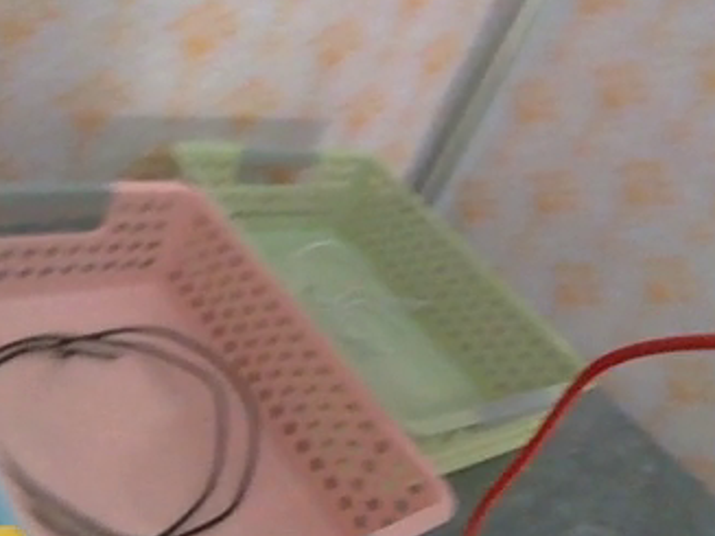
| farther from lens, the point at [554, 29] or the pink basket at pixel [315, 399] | the point at [554, 29] |
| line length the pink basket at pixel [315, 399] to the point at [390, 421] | 5.8 centimetres |
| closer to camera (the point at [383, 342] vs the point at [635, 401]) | the point at [383, 342] |
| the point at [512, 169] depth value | 88.8 centimetres |
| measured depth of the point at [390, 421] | 48.1 centimetres |
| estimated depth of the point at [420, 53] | 81.5 centimetres |
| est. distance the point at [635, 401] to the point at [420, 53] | 39.2 centimetres |
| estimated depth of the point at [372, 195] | 76.0 centimetres |
